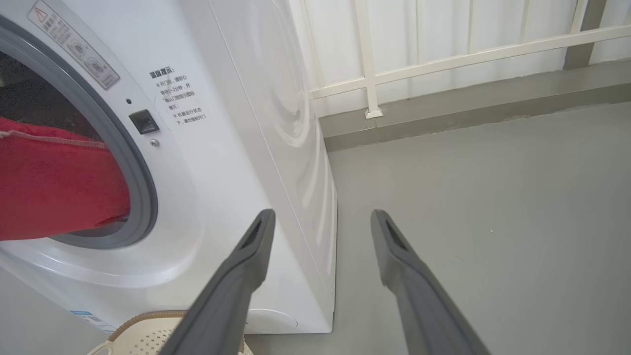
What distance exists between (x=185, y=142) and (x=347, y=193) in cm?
61.9

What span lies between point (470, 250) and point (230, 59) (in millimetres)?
582

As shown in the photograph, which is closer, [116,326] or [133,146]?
[133,146]

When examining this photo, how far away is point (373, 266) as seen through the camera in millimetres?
555

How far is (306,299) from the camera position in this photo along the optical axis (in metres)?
0.370

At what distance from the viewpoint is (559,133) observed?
0.743 metres

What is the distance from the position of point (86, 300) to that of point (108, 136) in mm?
430

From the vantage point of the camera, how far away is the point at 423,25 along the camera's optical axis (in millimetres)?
870

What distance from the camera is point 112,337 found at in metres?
0.423

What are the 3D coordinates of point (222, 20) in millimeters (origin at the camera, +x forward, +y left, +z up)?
(213, 83, 141)

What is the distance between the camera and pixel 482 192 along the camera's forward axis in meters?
0.647

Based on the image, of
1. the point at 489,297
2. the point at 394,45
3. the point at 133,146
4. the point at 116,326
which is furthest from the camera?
the point at 394,45

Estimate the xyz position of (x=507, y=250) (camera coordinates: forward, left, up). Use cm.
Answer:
(49.9, -40.7, -15.5)

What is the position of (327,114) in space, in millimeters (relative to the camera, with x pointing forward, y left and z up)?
(1110, -57, 291)

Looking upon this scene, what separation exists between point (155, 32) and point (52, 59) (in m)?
0.126

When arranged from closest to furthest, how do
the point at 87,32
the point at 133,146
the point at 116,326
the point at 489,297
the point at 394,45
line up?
the point at 87,32, the point at 133,146, the point at 489,297, the point at 116,326, the point at 394,45

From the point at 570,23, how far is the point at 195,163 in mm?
1300

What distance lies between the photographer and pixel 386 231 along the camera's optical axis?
0.285 feet

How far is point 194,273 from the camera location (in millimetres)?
354

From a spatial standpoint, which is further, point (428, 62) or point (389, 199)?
point (428, 62)

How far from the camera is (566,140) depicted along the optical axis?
710 mm

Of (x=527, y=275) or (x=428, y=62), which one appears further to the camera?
(x=428, y=62)

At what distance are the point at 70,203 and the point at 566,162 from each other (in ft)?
3.492
